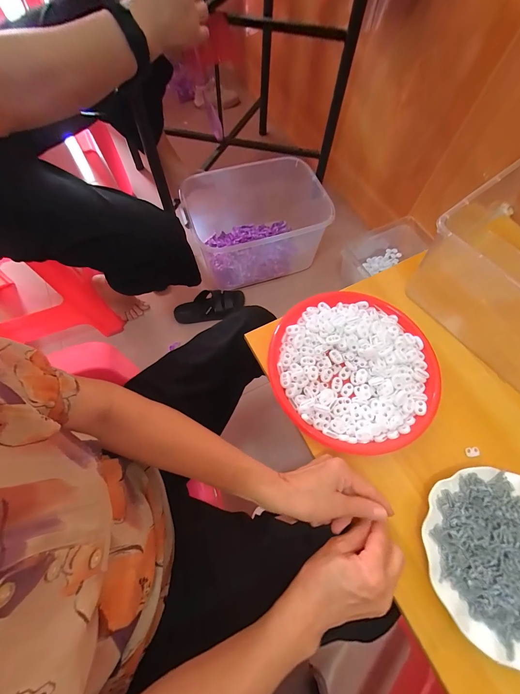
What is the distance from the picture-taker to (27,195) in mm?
481

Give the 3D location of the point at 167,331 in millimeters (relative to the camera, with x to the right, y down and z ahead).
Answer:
(-354, -58, 1086)

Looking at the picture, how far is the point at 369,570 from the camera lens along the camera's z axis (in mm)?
275

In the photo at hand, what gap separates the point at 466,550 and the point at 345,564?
157 millimetres

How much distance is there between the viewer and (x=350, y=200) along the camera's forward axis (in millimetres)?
1181

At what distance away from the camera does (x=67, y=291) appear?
2.540 ft

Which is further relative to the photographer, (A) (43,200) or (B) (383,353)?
(A) (43,200)

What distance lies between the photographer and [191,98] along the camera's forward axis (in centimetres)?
147.8

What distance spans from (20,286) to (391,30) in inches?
56.16

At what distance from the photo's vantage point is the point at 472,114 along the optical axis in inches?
27.66

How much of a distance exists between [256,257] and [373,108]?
0.623 metres

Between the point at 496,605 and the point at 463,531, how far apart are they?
6.9 centimetres

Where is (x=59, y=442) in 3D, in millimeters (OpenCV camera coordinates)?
(-158, 75, 225)

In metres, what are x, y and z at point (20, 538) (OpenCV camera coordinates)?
(-0.163, 0.130, 0.194)

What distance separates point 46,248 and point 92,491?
1.742ft

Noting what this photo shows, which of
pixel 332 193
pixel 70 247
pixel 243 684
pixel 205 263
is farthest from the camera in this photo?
pixel 332 193

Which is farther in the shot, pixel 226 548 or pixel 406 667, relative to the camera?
pixel 406 667

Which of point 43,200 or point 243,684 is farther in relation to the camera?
point 43,200

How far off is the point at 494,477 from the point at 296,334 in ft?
1.003

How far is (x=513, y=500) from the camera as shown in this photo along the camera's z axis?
0.345 m

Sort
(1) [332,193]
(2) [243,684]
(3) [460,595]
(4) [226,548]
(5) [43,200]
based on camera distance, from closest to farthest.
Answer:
(2) [243,684] → (3) [460,595] → (4) [226,548] → (5) [43,200] → (1) [332,193]

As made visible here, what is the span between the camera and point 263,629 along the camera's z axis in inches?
10.86

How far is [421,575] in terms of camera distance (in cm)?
35.2
